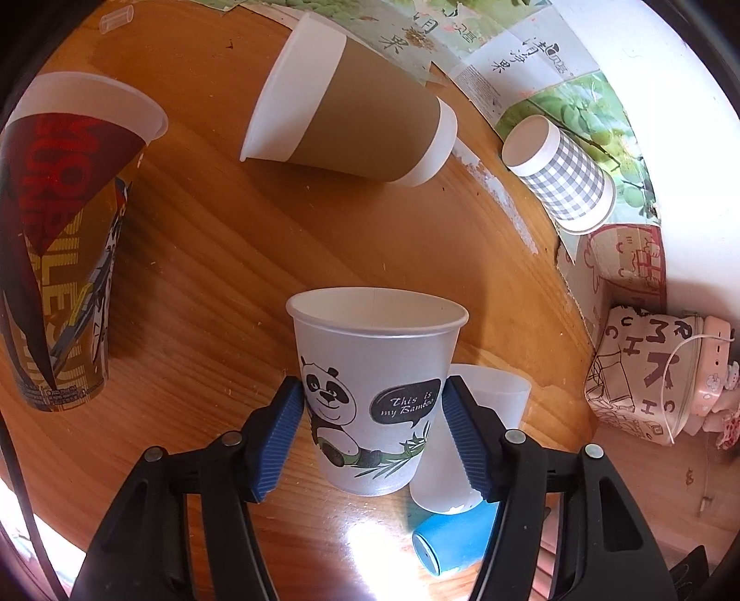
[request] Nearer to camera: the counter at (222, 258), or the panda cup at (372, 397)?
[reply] the panda cup
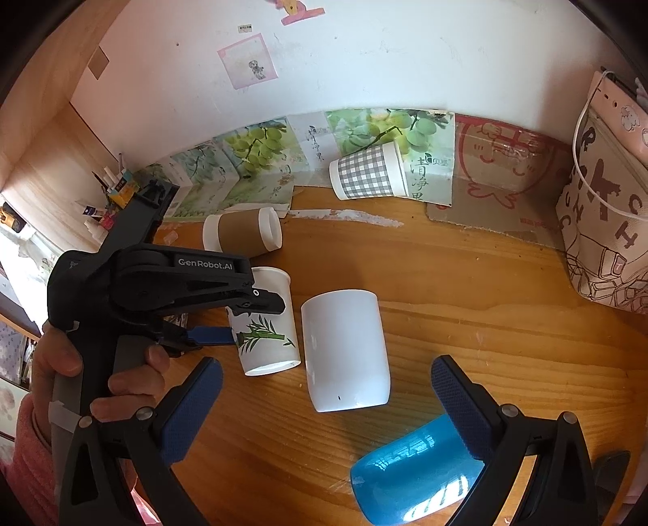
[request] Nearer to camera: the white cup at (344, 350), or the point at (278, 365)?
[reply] the white cup at (344, 350)
